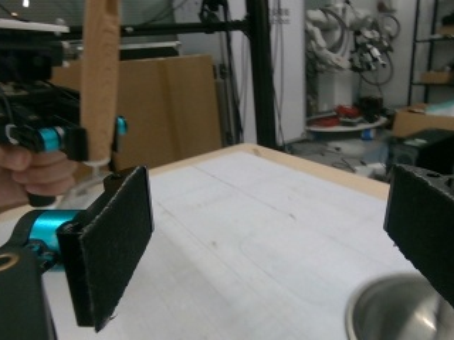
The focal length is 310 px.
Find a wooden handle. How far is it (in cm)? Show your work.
Location: (102, 21)
Opposite edges: (81, 80), (116, 82)
Size in the image = √((116 − 81)² + (82 − 80)²) = 35 px
Actual size ≈ 2.1 cm
Distance = focal length × actual size / size in the image = 310 × 2.1 / 35 = 18.6 cm
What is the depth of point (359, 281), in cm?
30.5
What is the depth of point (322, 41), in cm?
281.1
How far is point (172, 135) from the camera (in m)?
2.09
